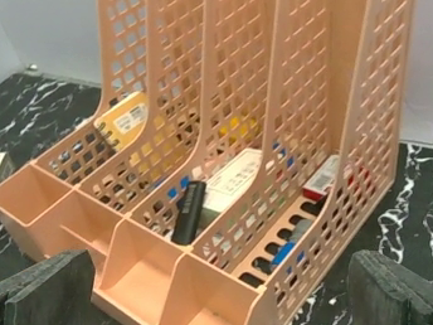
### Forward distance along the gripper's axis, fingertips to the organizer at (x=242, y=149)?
34.3 cm.

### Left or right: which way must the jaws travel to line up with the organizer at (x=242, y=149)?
Right.

